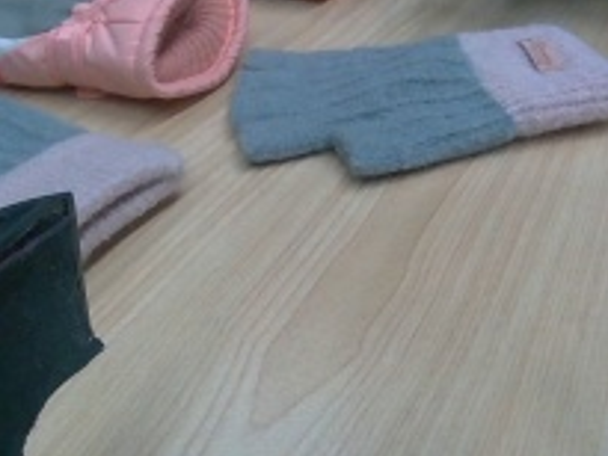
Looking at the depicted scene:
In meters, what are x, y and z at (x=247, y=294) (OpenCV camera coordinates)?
(-0.016, 0.019, 0.192)

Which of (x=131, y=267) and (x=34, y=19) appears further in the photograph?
(x=34, y=19)

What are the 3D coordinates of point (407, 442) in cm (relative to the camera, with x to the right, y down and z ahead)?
(2.4, 4.9, 14.8)

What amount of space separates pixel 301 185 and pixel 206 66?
0.325ft

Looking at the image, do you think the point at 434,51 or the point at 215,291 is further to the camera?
the point at 434,51

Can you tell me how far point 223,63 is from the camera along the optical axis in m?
0.30

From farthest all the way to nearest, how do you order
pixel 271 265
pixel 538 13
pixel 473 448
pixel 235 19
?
pixel 538 13, pixel 235 19, pixel 271 265, pixel 473 448

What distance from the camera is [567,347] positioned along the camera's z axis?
0.16 meters

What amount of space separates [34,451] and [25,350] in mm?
92

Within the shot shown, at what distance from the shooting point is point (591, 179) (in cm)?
22.1

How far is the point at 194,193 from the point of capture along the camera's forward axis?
23.6 cm

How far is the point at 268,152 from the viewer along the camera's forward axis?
0.804 ft

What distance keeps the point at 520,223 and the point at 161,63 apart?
16.4 centimetres

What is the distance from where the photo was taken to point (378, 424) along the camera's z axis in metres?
0.15

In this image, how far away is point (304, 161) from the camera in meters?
0.25

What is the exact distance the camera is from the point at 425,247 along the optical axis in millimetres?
201

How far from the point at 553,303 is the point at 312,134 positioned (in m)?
0.12
